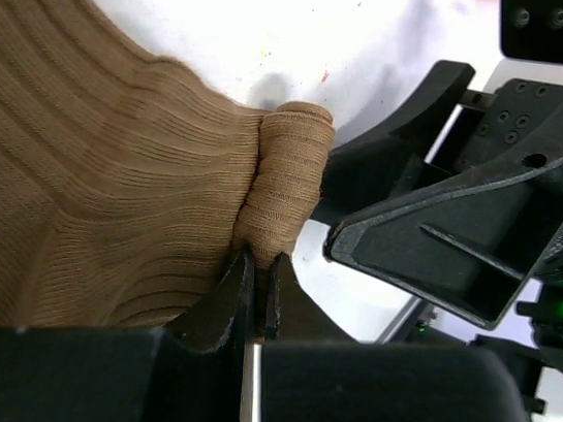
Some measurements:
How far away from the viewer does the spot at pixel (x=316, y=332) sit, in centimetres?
Looks like 7.8 centimeters.
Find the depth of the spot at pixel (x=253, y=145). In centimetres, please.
Somewhere near 15.1 centimeters.
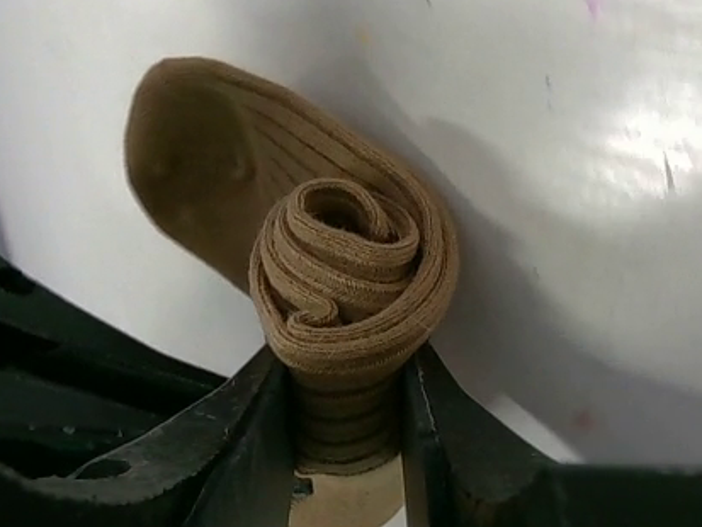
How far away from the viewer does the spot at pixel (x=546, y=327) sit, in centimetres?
Looks like 12.8 centimeters.
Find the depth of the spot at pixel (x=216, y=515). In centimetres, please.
Somewhere near 7.2 centimeters.
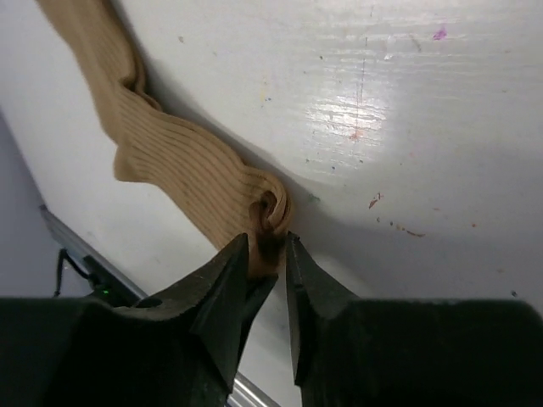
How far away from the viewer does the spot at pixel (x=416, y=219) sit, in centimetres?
Looks like 12.2 centimeters.
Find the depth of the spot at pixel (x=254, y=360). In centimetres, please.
Somewhere near 27.6 centimeters.
